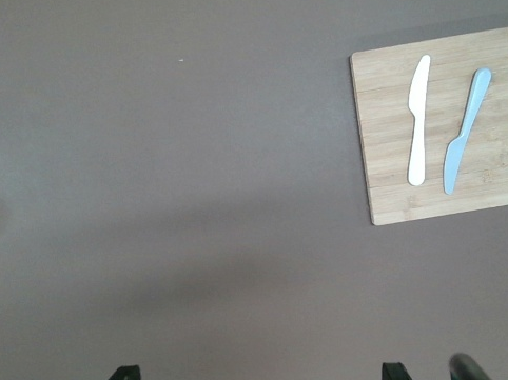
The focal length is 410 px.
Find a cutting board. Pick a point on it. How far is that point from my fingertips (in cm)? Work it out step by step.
Where the fingertips would meet: pixel (261, 369), depth ≈ 16.4 cm
Cutting board: pixel (504, 170), depth ≈ 56.7 cm
Forward = object depth - fingertip depth = 56.7 - 16.4 = 40.3 cm
Right of the fingertips ≈ 31.3 cm
Down from the fingertips ≈ -13.2 cm
Distance = sqrt(forward^2 + right^2 + down^2) = sqrt(40.3^2 + 31.3^2 + (-13.2)^2) = 52.7 cm
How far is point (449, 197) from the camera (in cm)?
57.2
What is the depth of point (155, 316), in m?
0.610
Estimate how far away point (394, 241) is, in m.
0.592
